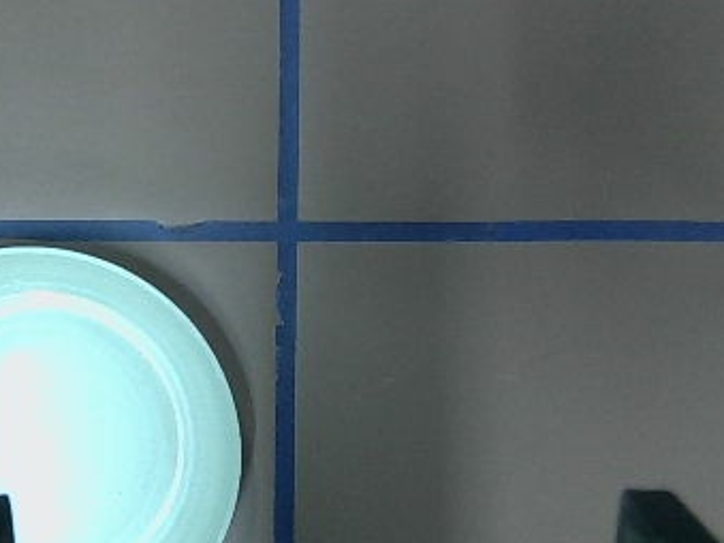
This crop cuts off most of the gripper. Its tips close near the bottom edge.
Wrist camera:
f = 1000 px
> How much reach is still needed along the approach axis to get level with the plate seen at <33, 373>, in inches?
12.3 inches.
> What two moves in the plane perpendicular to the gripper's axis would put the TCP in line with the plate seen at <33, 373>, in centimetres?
Left: 11.9 centimetres, then down: 7.1 centimetres.
